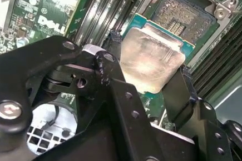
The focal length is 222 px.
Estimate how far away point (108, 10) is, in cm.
19.1
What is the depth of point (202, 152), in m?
0.08
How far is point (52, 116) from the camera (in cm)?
28.7
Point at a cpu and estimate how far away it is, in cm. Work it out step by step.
Location: (152, 59)
Edge pixels: (121, 43), (174, 73)
Span in the image = √((174 - 121)² + (73 - 43)²) = 61 px
Physical span ≈ 4.1 cm
Depth = focal length · physical span / span in the image = 222 · 4.1 / 61 = 14.9 cm
